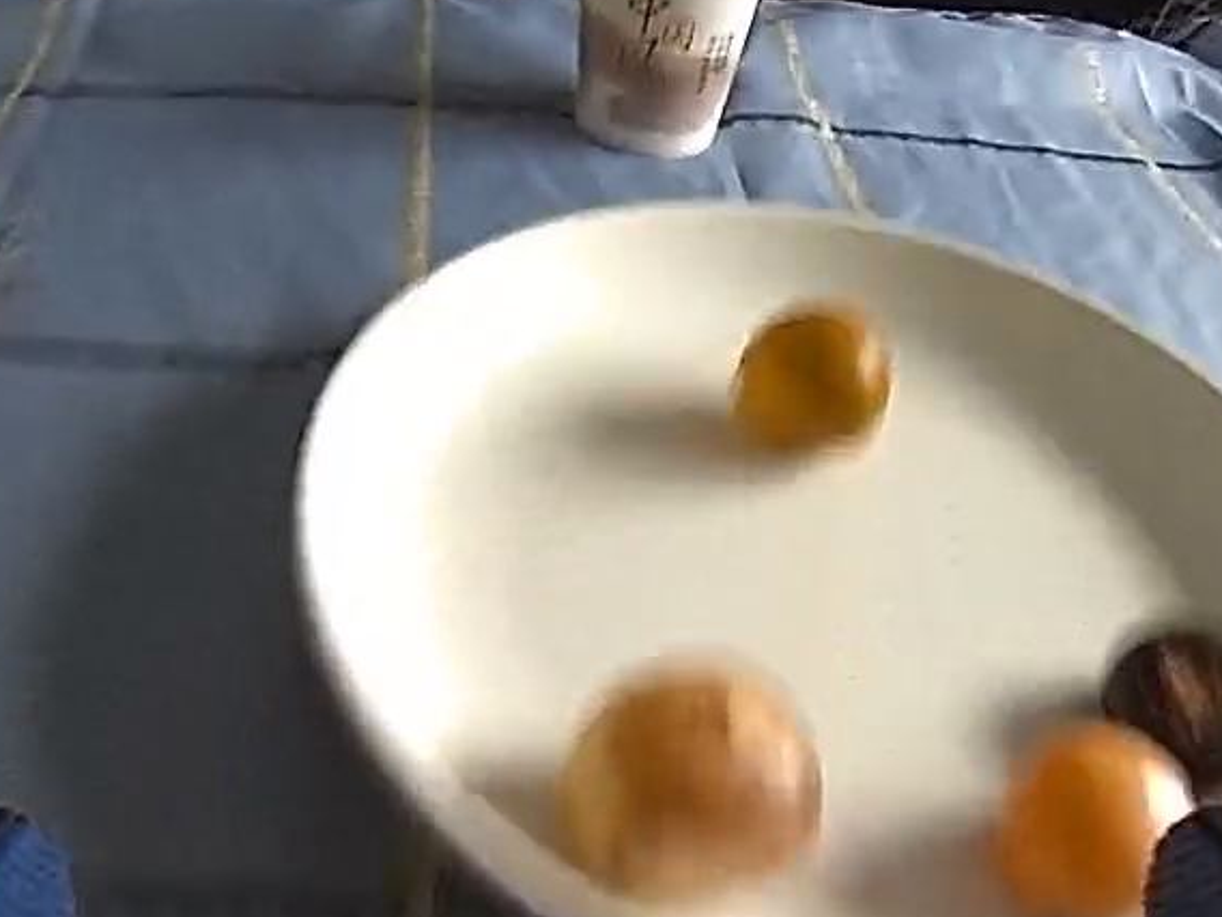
Operator: Please state which is smaller in reality, the tan round fruit at column 691, row 784 or the paper cup.
Robot: tan round fruit
Operator: On screen, is the tan round fruit at column 691, row 784 positioned down or up compared with the orange fruit at column 810, row 379?
Robot: down
Operator: To get the paper cup to the orange fruit at column 810, row 379, which way does it have to go in the frame: down or up?
Robot: down
